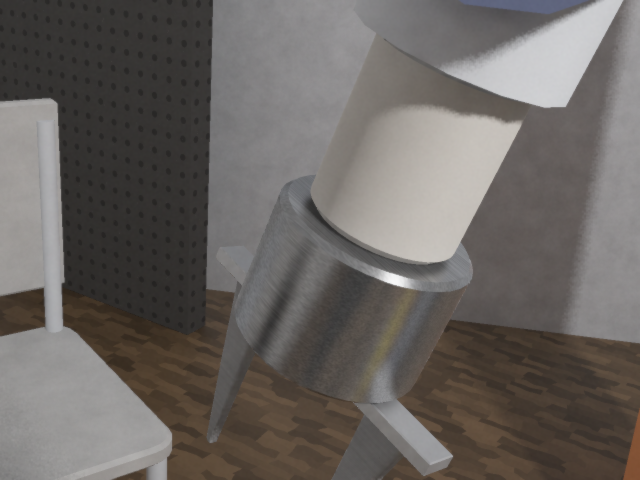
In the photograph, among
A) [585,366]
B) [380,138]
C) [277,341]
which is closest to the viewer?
[380,138]

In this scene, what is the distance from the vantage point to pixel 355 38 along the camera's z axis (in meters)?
2.426

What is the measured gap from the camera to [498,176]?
98.49 inches

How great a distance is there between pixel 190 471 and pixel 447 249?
1698mm

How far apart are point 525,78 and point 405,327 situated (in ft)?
0.290

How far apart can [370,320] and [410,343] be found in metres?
0.019

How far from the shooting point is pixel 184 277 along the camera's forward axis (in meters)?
2.401

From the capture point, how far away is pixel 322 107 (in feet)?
8.227

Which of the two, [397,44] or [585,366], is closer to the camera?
[397,44]

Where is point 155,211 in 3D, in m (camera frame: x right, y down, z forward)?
(-0.454, -0.079, 2.392)

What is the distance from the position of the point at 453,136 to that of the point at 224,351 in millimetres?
152

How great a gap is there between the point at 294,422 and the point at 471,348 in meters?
0.666

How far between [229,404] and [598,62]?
2209 mm

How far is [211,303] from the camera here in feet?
8.753

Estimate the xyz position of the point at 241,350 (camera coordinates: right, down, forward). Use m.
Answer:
(-0.032, 0.045, 0.354)

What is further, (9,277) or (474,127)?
(9,277)

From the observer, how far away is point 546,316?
103.47 inches

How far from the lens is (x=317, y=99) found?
2.502 metres

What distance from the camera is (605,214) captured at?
2494 millimetres

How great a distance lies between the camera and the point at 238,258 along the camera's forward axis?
35.4 cm

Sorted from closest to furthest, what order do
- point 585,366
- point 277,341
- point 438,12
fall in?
point 438,12 → point 277,341 → point 585,366

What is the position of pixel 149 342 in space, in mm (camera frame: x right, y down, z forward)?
(-473, 284, 2407)

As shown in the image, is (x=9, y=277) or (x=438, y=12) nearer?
(x=438, y=12)
